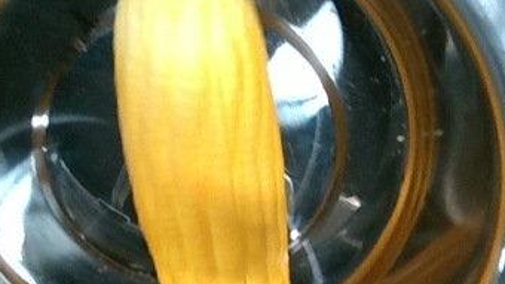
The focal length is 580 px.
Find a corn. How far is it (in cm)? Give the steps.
Position in the image: (199, 131)
Edges: (120, 122), (271, 96)
Span in pixels = sqrt((271 - 120)^2 + (122 - 96)^2) = 153 px
Real span: about 4.6 cm
Distance = focal length * real span / span in pixels = 580 * 4.6 / 153 = 17.4 cm
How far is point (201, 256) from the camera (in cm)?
18.9
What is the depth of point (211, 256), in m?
0.19
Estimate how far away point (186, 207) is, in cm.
18.0
